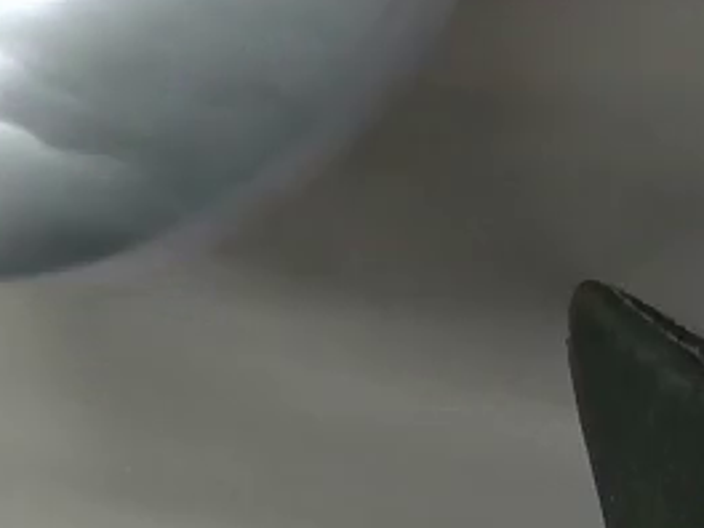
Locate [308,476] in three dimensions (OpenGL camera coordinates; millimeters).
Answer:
(-8, -36, -183)

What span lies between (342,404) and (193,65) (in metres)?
0.111

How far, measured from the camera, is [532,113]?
0.470 ft

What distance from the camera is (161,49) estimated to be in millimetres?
69

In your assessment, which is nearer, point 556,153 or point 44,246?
point 44,246

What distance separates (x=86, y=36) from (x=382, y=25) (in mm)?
21

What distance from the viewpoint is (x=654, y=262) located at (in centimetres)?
15.1

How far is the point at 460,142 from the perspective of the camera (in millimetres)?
147

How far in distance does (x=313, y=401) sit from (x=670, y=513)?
0.070 metres

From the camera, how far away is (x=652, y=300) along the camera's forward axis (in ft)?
0.506

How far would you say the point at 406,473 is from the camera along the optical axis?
0.179 m

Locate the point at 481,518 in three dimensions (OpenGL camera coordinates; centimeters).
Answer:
(2.1, -4.2, -18.0)

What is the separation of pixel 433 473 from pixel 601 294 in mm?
48

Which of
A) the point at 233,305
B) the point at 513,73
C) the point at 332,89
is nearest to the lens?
the point at 332,89

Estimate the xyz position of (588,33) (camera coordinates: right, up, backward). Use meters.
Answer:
(0.031, 0.030, -0.136)

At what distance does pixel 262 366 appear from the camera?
0.173 meters

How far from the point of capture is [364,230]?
15.7 cm

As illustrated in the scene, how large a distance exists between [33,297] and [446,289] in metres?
0.070

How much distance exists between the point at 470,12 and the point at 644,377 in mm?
51

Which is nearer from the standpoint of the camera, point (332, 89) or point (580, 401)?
point (332, 89)

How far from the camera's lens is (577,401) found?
15.7cm

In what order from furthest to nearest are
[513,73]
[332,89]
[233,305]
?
[233,305], [513,73], [332,89]
